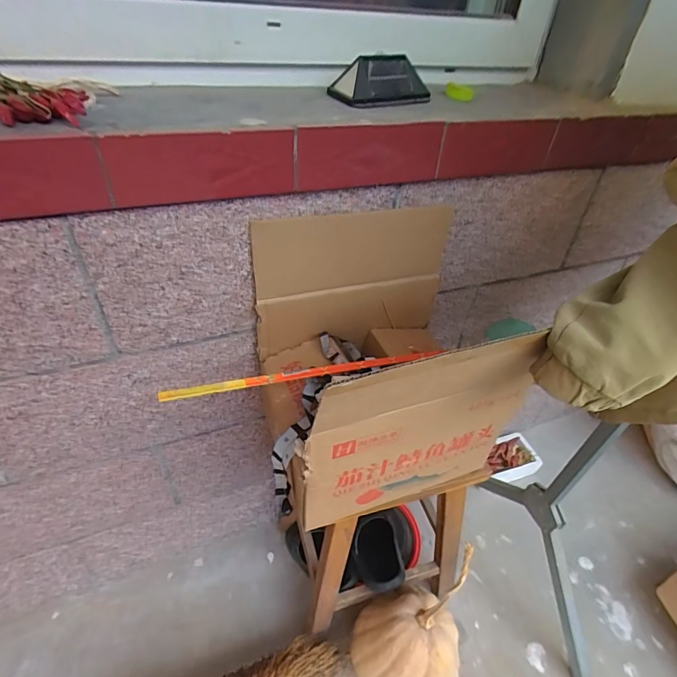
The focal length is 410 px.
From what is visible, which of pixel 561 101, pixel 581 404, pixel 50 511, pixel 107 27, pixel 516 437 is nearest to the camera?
pixel 581 404

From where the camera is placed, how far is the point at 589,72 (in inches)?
24.23

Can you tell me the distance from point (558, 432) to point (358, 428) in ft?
3.611

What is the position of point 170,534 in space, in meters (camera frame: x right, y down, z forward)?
(-0.352, 0.411, 0.854)

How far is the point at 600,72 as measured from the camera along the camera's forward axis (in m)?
0.613

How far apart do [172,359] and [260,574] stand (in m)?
0.587

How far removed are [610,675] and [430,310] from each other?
31.78 inches

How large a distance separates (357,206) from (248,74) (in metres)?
0.224

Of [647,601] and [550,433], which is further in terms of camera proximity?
[550,433]

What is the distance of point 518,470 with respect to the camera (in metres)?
1.106

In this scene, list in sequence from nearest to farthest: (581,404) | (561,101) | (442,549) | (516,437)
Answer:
(581,404)
(561,101)
(442,549)
(516,437)

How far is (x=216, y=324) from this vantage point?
57.8 cm

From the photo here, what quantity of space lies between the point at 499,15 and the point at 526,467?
1.002 meters

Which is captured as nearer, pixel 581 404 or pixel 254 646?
pixel 581 404

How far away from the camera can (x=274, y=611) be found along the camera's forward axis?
2.786 ft

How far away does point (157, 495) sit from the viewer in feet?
2.496

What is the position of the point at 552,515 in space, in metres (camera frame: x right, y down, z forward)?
(0.414, 0.342, 0.791)

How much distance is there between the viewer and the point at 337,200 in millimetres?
532

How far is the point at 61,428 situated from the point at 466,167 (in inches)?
26.93

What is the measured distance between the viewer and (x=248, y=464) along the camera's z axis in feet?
2.644

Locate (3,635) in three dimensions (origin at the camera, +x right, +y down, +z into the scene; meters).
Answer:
(-0.654, 0.579, 0.797)

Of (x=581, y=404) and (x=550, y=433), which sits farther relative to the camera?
(x=550, y=433)

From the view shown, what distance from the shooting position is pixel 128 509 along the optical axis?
29.70 inches
